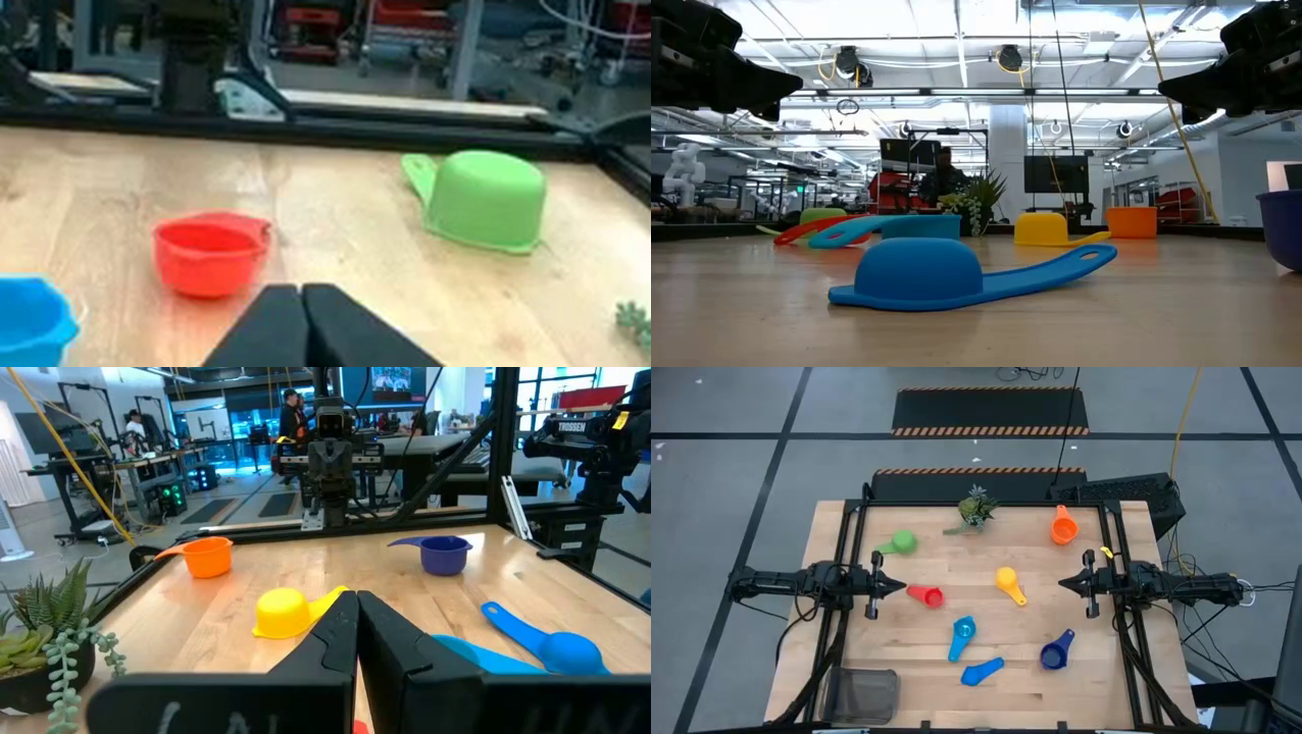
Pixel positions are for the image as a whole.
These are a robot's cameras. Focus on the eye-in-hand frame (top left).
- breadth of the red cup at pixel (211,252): 6 cm.
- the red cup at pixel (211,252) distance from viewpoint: 50 cm.
